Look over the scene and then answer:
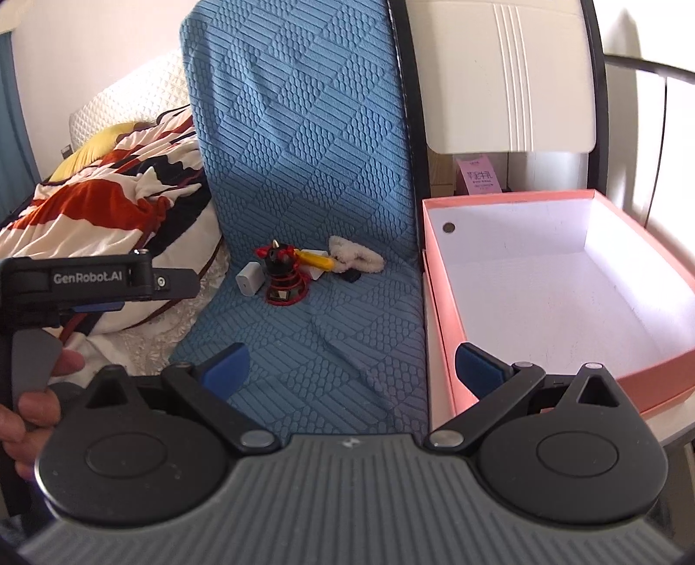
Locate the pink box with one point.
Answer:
(652, 378)

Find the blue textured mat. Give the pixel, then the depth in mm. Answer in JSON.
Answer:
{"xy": [304, 144], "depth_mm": 452}

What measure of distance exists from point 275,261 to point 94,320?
10.78 inches

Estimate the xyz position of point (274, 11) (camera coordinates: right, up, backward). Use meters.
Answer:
(-0.115, 0.372, -0.341)

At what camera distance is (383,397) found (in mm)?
362

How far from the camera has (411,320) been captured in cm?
46.4

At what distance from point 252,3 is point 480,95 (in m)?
0.357

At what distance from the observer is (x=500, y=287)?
0.444 metres

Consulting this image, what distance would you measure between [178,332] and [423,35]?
0.551 metres

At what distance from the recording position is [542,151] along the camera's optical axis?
0.378 metres

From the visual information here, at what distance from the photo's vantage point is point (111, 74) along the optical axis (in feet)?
3.794

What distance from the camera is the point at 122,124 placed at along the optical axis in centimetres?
124.5

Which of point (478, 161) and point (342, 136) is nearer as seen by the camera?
point (342, 136)

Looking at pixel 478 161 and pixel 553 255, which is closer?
pixel 553 255

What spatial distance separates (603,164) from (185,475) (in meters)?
0.562

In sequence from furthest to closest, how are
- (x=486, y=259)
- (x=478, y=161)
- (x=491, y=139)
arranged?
(x=478, y=161), (x=486, y=259), (x=491, y=139)

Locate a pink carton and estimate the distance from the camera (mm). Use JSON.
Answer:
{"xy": [478, 176], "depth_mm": 1193}

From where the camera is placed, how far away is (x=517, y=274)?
17.95 inches

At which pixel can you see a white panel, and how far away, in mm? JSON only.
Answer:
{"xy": [508, 78], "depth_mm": 335}

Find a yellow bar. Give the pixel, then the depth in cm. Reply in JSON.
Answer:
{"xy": [317, 260], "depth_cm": 49.5}

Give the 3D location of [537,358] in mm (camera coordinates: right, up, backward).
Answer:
(224, -108, -336)

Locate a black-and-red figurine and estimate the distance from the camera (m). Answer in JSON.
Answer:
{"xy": [282, 278], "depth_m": 0.480}

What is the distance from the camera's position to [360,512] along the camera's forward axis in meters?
0.038
